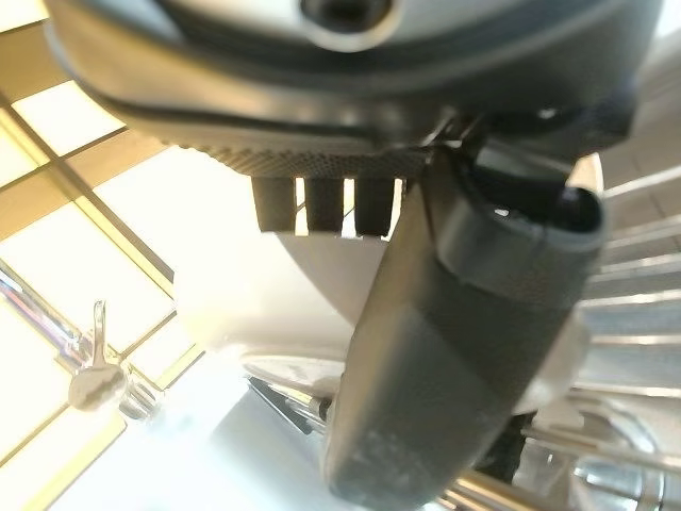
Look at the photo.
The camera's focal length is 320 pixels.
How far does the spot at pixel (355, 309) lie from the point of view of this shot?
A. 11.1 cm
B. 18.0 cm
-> A
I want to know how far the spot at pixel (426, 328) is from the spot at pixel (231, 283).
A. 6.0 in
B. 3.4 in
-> B
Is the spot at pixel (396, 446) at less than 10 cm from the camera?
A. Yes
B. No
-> A
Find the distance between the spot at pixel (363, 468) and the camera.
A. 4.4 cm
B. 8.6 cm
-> B
